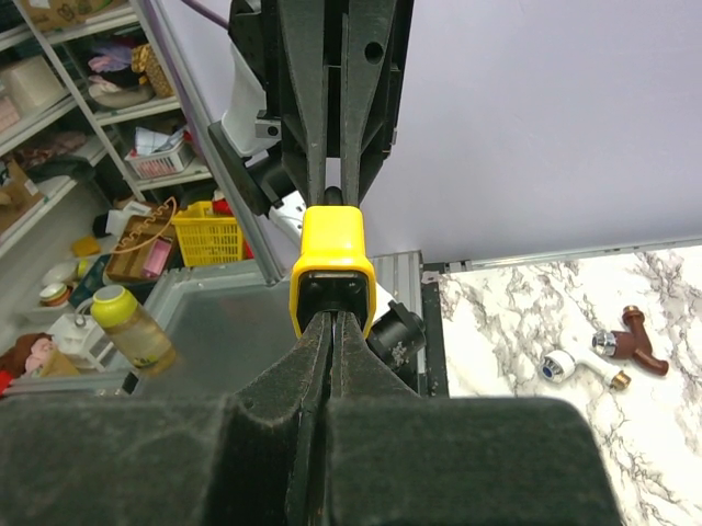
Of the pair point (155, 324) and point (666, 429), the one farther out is point (155, 324).
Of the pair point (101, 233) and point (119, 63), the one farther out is point (101, 233).
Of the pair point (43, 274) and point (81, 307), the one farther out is point (43, 274).
